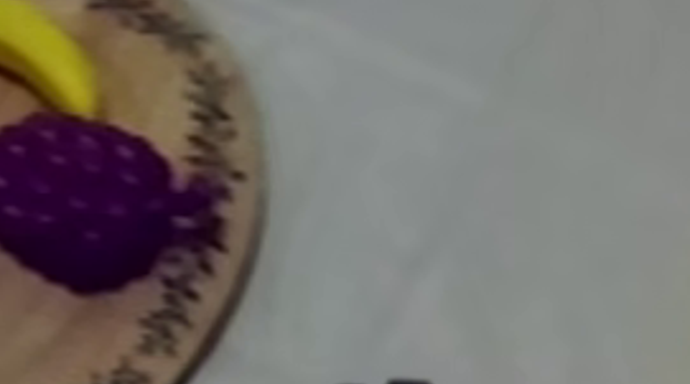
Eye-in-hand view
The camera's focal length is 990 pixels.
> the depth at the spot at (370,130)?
43.9 cm
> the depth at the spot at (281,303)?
39.1 cm
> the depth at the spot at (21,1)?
43.3 cm
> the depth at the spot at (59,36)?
42.4 cm
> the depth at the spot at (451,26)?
47.4 cm
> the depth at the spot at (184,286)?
38.0 cm
